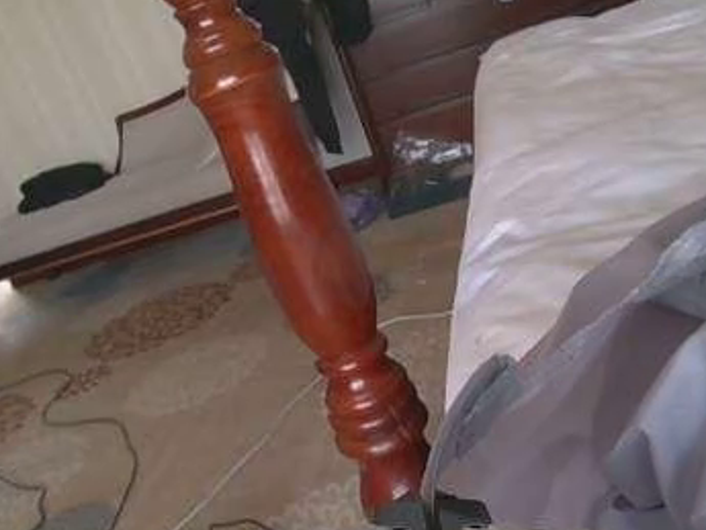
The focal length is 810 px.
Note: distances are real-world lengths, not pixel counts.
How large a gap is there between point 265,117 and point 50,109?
11.957 ft

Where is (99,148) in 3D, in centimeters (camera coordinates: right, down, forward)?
(-125.1, -57.1, 407.7)

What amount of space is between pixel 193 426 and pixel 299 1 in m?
1.62

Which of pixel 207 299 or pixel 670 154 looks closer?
pixel 670 154

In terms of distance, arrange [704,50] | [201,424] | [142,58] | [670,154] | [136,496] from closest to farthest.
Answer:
[670,154], [704,50], [136,496], [201,424], [142,58]

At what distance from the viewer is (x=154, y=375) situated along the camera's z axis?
2483mm

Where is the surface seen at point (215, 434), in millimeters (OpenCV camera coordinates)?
(-337, 420, 1971)

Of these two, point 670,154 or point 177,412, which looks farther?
point 177,412

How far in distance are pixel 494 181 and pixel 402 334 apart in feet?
4.17

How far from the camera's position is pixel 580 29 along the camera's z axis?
1.59 meters

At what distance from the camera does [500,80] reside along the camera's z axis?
55.88 inches

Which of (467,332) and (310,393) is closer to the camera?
(467,332)

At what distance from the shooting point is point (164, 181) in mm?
3373

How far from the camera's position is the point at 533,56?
1.46m

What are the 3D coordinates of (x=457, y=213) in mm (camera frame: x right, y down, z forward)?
(371, -178, 2875)

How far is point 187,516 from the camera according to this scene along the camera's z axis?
167.2 cm

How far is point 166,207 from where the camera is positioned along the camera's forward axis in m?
3.33

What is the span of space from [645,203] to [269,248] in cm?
33.5

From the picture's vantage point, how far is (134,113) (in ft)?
12.90

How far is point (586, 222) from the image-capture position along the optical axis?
67.6 centimetres

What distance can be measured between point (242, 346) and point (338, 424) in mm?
1641

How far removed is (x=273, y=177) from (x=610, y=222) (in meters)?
0.30

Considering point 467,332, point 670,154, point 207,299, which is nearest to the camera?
point 467,332
